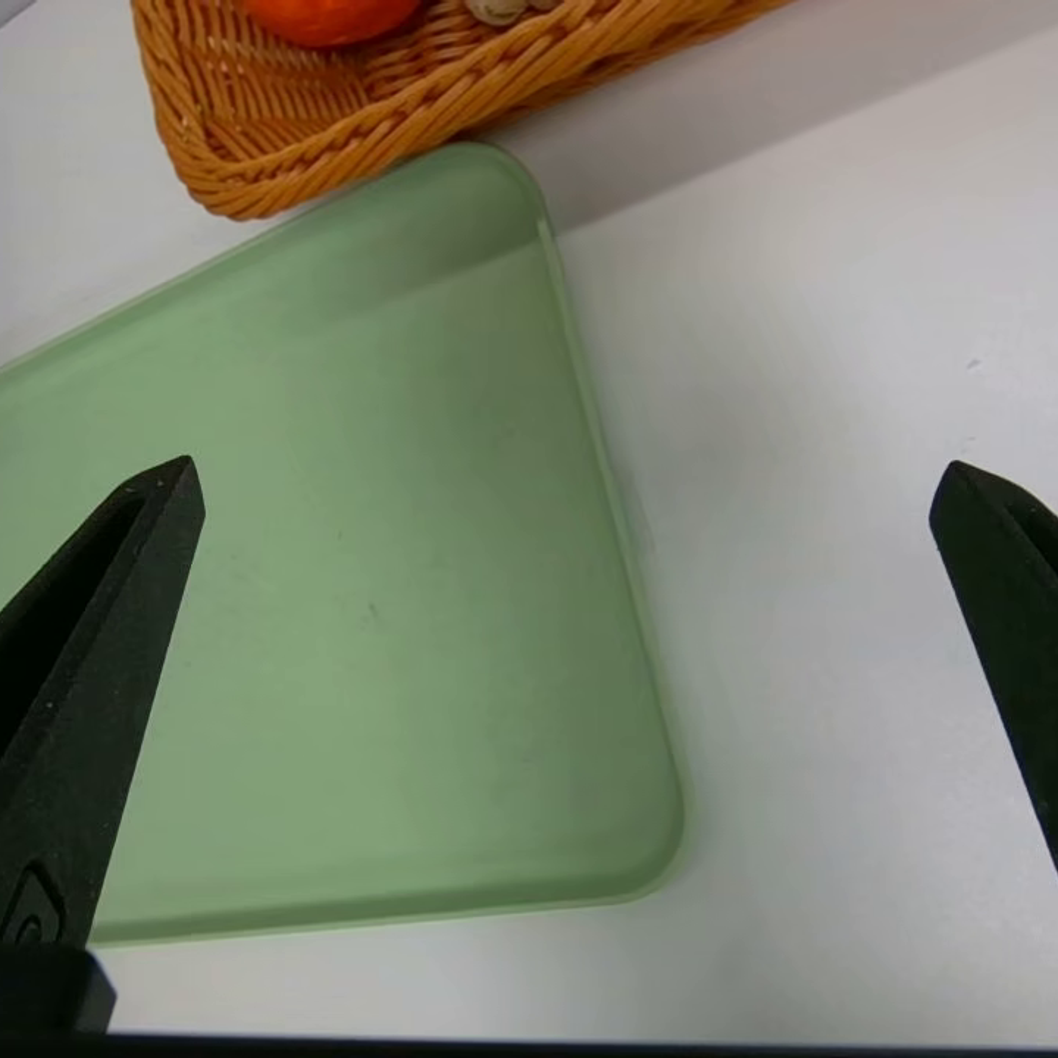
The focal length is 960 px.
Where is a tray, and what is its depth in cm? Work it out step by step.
Location: (410, 766)
Endpoints: (185, 278), (343, 920)
Span in the image = √((343 - 185)² + (920 - 278)²) = 661 px
Physical span ≈ 27.3 cm
Depth = focal length · physical span / span in the image = 960 · 27.3 / 661 = 39.6 cm
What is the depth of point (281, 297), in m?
0.385
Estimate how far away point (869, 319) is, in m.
0.291
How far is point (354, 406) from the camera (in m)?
0.372
